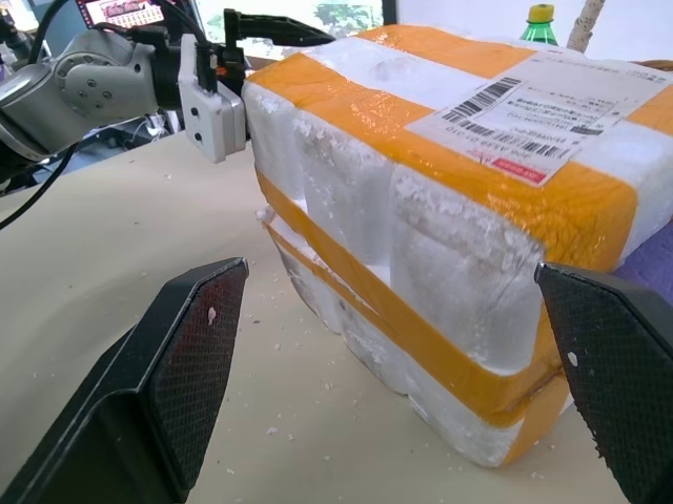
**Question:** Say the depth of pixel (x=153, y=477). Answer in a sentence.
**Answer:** That's 2.5 inches.

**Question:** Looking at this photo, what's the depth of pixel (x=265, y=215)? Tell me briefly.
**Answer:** Maybe 12.8 inches.

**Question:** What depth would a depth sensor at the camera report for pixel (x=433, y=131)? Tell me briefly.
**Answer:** Approximately 6.6 inches.

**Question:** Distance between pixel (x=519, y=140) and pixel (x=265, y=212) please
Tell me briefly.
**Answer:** 8.3 inches

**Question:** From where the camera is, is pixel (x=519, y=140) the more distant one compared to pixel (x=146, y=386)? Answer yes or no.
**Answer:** Yes.

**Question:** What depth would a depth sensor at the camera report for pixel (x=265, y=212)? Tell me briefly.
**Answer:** Looks like 12.8 inches.

